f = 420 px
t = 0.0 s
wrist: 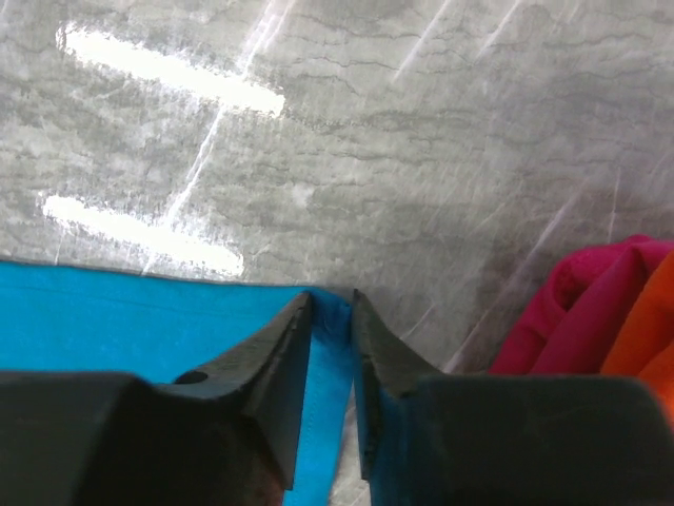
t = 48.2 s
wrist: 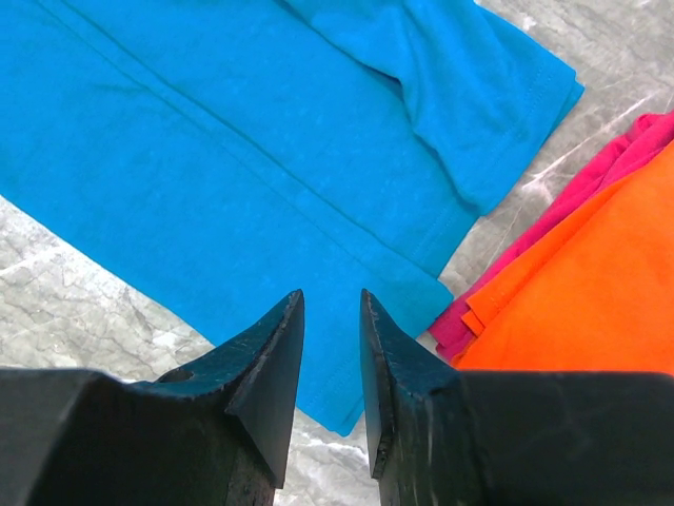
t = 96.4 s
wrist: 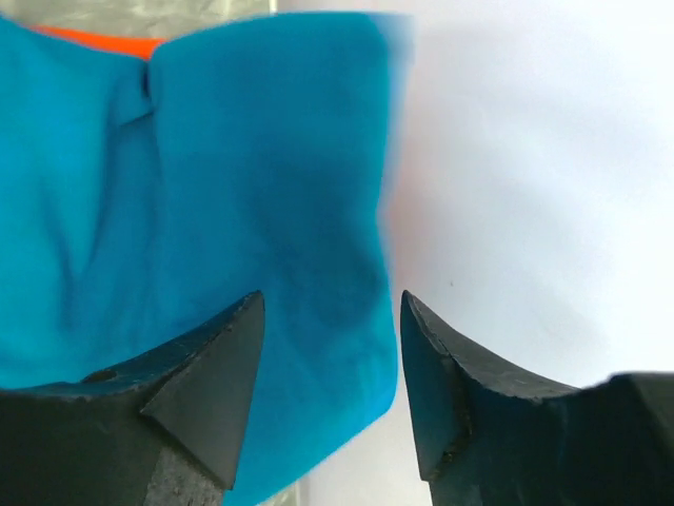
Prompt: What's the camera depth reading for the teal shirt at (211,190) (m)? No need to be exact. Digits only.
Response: 0.16

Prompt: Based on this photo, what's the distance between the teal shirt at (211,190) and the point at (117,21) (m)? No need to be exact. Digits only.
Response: 0.08

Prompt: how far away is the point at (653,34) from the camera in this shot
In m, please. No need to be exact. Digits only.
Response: 0.14

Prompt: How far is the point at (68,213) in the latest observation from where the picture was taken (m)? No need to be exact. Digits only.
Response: 0.14

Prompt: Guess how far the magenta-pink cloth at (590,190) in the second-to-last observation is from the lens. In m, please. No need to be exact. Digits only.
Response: 0.24

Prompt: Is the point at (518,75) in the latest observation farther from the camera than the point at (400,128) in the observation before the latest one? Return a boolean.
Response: False

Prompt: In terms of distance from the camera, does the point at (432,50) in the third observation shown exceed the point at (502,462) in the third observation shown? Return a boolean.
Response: True

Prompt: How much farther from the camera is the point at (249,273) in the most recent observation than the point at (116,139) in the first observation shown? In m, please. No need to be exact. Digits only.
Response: 0.03

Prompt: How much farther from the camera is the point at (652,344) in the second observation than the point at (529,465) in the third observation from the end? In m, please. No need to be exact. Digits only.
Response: 0.18

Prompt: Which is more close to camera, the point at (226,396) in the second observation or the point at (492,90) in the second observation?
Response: point at (226,396) in the second observation

